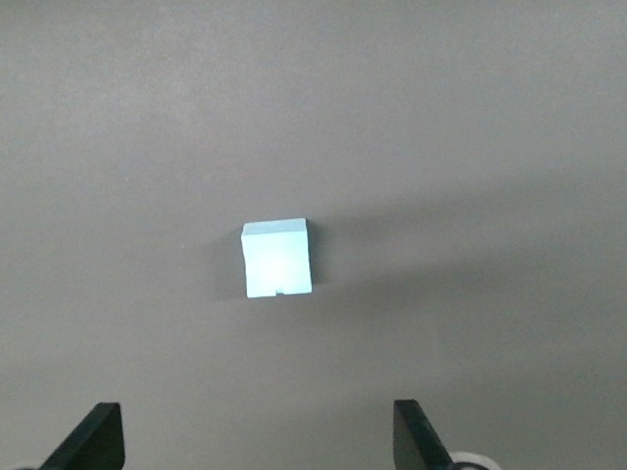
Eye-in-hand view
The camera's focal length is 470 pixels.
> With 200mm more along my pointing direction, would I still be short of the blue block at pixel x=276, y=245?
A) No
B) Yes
B) Yes
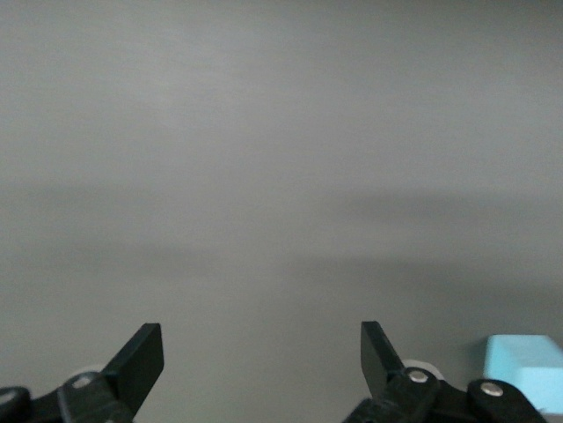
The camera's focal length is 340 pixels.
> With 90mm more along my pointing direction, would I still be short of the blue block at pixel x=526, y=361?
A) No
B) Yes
B) Yes
